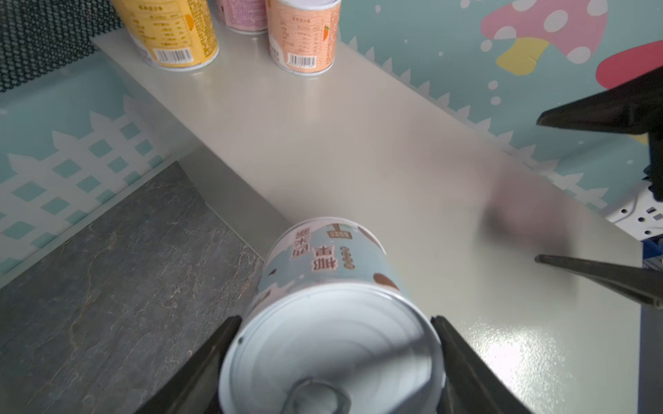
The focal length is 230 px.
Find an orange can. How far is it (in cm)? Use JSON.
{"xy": [302, 22], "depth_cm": 21.1}
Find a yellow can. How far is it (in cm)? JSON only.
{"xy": [171, 29], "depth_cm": 19.7}
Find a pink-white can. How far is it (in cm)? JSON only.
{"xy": [242, 15], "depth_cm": 25.3}
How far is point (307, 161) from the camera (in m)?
0.20
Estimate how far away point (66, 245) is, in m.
0.45
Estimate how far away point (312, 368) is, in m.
0.07
